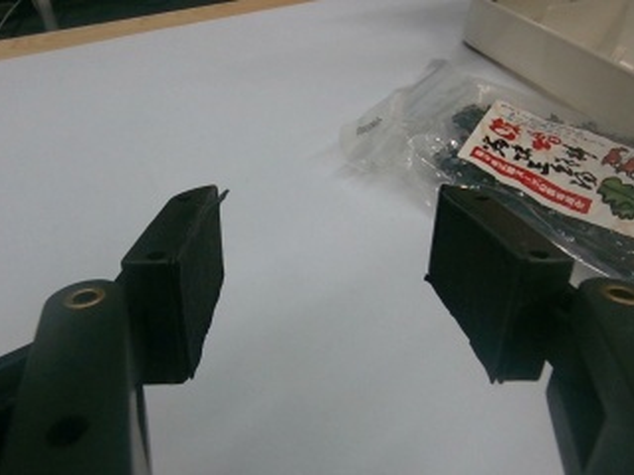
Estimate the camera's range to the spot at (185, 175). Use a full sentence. The camera sees the spot at (185, 175) at a depth of 10.8 in.
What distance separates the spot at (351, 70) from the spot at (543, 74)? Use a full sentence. The spot at (351, 70) and the spot at (543, 74) are 6.7 in apart.
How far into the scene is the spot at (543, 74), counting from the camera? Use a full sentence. The spot at (543, 74) sits 15.3 in from the camera.
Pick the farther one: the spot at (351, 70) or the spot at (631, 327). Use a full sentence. Comparing the spot at (351, 70) with the spot at (631, 327), the object at greater depth is the spot at (351, 70).
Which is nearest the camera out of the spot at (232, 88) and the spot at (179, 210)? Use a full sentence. In the depth comparison of the spot at (232, 88) and the spot at (179, 210), the closer one is the spot at (179, 210).
